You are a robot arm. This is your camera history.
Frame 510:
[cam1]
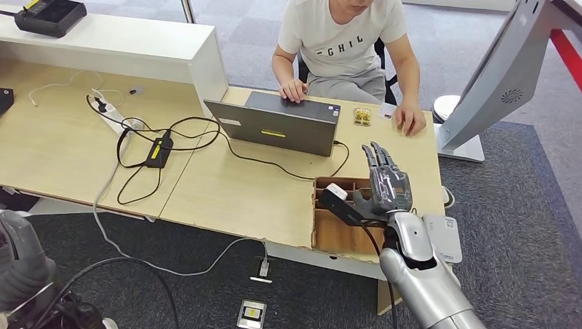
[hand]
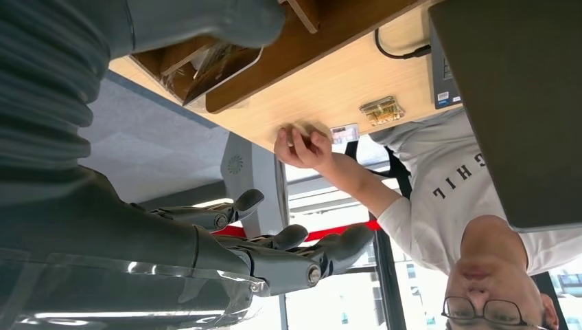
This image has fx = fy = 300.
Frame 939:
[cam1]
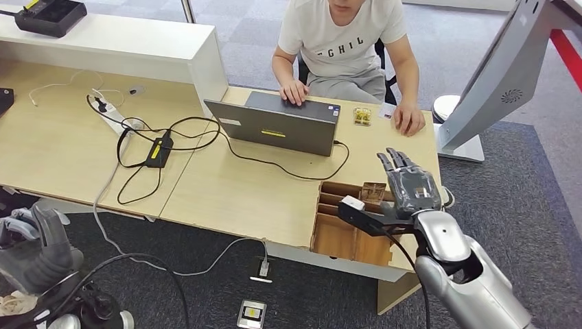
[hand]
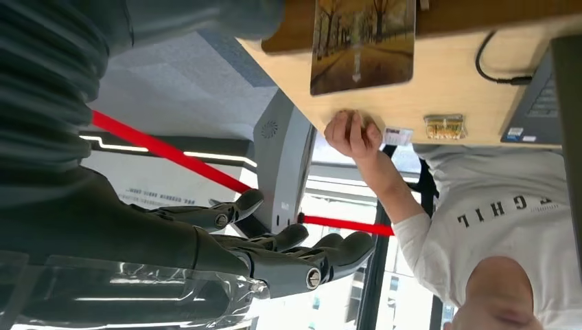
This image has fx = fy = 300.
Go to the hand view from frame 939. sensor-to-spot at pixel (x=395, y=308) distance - 10.0 ft.
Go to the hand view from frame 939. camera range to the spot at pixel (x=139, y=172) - 12.9 ft.
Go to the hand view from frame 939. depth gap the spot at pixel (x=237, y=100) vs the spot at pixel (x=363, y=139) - 6.0 ft.
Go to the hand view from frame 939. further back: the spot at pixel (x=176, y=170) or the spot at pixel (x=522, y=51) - The spot at pixel (x=176, y=170).
